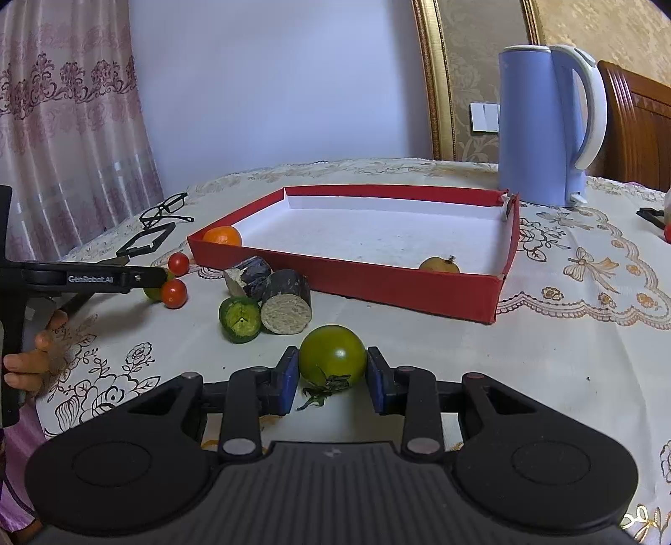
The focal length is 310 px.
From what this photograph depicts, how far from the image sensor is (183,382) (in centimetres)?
8.2

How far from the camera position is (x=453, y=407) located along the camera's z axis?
86 millimetres

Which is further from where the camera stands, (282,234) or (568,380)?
(282,234)

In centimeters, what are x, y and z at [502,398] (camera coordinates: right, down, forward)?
(4.7, 3.3, 7.3)

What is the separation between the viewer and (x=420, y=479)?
0.047 meters

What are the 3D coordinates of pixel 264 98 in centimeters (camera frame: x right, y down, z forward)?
(-25.0, -68.2, 102.5)

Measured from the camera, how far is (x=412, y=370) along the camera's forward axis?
9.7 centimetres

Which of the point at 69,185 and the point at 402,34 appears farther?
the point at 69,185

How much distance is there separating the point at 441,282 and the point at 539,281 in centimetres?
10.3

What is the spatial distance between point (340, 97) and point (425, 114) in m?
0.298

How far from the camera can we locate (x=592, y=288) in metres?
0.191

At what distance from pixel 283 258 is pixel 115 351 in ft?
0.560

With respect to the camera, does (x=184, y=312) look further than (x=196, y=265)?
No

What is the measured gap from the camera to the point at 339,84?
0.939 metres

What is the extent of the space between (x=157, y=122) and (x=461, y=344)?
5.060ft

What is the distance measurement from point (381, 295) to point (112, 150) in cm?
146.5

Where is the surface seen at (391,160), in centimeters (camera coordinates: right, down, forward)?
(14.5, -28.6, 70.9)

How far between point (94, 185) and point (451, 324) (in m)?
1.444

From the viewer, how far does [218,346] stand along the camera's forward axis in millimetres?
210

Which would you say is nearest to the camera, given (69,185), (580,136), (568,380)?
(568,380)

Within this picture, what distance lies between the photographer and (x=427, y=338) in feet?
0.613

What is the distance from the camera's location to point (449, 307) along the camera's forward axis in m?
0.195

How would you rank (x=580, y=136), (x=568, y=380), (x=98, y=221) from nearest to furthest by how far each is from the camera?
(x=568, y=380), (x=580, y=136), (x=98, y=221)
